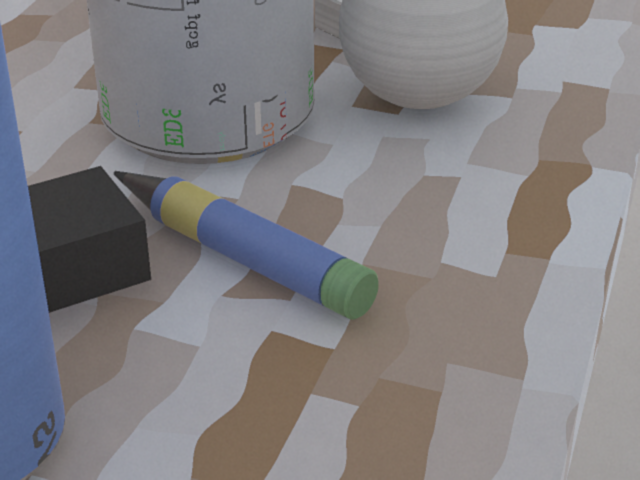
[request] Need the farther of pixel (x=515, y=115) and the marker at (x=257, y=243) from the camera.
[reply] Pixel (x=515, y=115).
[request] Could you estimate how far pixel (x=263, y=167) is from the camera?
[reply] 43.5 cm.
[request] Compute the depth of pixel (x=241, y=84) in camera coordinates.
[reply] 41.6 cm.
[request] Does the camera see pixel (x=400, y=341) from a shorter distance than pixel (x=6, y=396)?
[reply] No.
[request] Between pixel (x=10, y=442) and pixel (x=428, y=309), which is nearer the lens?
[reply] Pixel (x=10, y=442).
